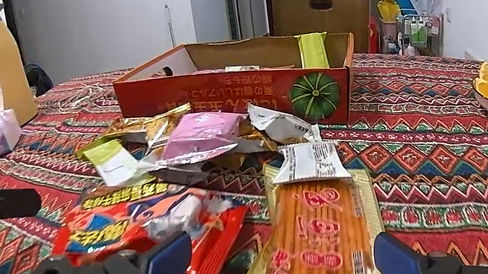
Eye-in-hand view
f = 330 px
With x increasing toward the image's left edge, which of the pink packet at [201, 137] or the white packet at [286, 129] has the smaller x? the white packet
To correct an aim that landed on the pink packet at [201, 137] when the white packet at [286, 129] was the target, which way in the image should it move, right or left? right
